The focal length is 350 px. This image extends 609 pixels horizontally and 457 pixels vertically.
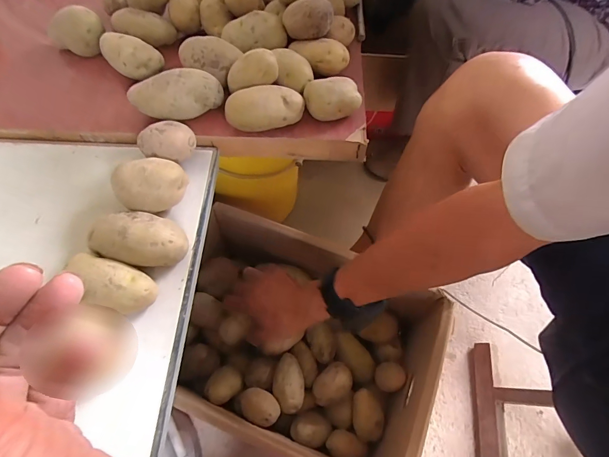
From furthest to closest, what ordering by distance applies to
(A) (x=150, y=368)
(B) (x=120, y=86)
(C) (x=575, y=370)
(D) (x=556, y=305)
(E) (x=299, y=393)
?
(E) (x=299, y=393), (B) (x=120, y=86), (D) (x=556, y=305), (C) (x=575, y=370), (A) (x=150, y=368)

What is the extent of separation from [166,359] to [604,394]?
1.354 feet

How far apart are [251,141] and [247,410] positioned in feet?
1.28

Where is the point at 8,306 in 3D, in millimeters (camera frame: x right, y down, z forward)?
(-125, 33, 149)

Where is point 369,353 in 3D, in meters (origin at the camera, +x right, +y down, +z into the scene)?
(0.113, 0.216, 0.610)

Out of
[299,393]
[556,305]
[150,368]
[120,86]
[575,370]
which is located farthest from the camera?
[299,393]

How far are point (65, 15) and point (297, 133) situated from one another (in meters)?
0.34

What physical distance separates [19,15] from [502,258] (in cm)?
76.2

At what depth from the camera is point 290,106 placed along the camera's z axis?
0.41 metres

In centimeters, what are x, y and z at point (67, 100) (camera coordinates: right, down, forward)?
(-30.2, -16.4, 44.9)

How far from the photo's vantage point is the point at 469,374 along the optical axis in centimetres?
69.8

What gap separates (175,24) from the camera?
49.1 cm

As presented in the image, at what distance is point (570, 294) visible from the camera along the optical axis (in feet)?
1.29

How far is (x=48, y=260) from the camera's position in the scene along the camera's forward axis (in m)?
0.36

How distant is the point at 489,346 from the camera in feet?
2.27

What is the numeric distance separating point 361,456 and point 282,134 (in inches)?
19.27

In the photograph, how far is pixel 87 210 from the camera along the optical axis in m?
0.39

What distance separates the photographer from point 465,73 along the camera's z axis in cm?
39.0

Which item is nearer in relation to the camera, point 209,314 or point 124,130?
point 124,130

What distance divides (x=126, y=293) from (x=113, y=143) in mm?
217

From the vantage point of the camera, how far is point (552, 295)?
1.331 ft

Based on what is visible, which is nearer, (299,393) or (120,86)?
(120,86)
